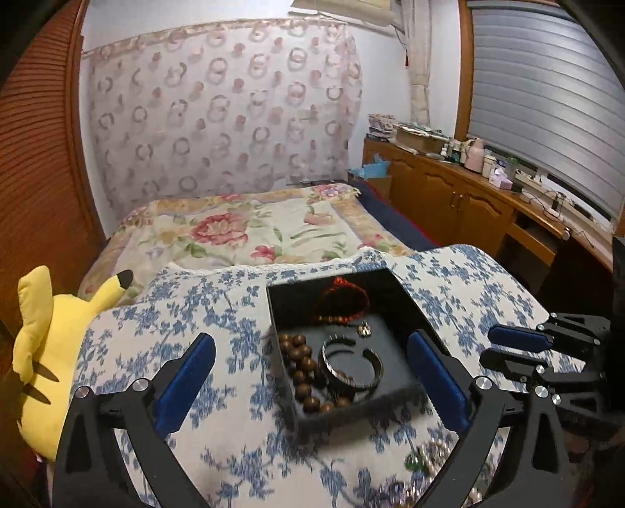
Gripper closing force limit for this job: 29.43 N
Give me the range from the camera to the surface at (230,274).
Its depth is about 0.69 m.
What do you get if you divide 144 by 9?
Dividing 144 by 9 gives 16.
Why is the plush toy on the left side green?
It's yellow, not green.
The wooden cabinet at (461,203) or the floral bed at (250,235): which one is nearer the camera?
It looks like the floral bed is nearer.
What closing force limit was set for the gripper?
The gripper's closing force limit is 29.43 N.
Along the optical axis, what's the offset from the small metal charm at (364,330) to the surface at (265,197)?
Roughly 1.02 m farther from the camera.
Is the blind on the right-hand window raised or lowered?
Lowered.
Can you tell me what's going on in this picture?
Robot gripper arms with blue pads reach around a dark tray of beads and bracelets on a blue-and-white floral cloth, with a bed, a plush toy and wooden cabinets in the room behind.
